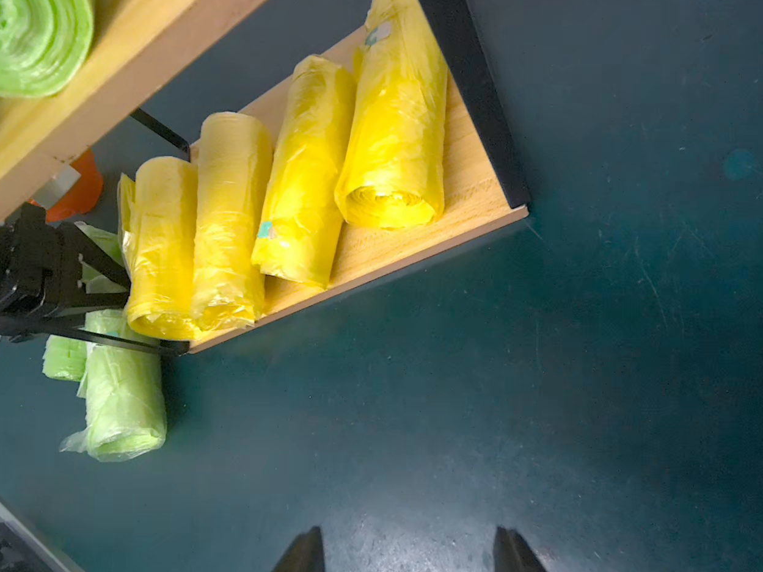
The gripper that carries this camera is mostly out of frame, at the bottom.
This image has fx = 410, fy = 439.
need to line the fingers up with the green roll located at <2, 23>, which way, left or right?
left
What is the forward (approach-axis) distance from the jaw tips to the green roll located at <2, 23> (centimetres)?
about 8.3 cm
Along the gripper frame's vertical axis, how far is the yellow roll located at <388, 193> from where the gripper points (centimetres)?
up: 4.5 cm
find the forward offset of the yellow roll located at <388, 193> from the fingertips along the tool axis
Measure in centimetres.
about 18.6 cm
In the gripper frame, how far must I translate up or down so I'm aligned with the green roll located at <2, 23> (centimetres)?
up: 10.9 cm
